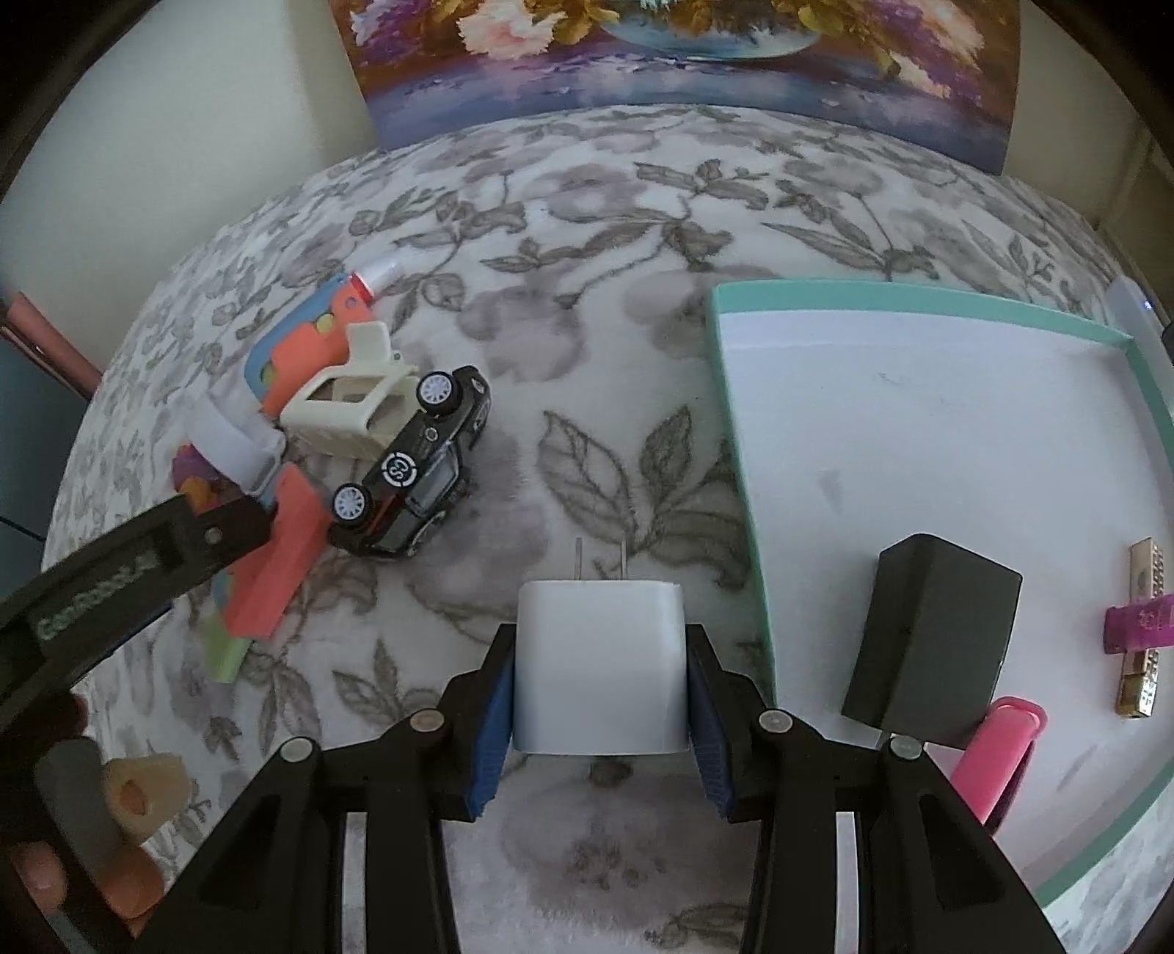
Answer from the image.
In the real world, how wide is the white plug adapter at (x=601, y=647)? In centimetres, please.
3.9

